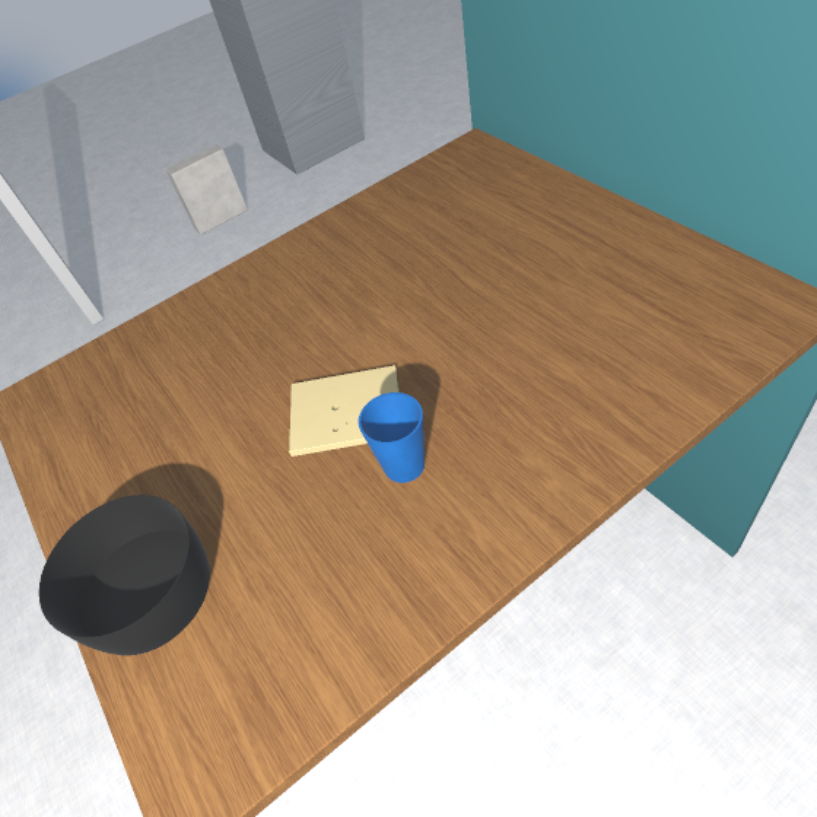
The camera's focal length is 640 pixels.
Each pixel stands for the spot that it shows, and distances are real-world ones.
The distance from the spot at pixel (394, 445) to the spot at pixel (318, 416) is 19.9 centimeters.
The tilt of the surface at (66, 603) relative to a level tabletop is 84°.
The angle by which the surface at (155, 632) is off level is 85°.
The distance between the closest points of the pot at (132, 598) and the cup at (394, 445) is 23.0 centimeters.
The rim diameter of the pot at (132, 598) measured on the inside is 17.4 centimeters.
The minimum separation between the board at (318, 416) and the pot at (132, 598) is 16.1 centimeters.
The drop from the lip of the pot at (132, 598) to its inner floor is 7.7 centimeters.
